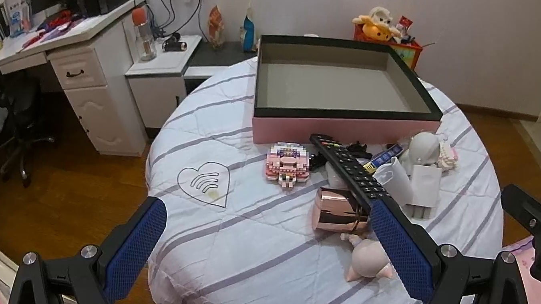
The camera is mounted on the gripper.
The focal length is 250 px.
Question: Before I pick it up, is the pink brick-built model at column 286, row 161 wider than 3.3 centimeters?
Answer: Yes

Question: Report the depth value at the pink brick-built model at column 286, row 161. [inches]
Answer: 11.1 inches

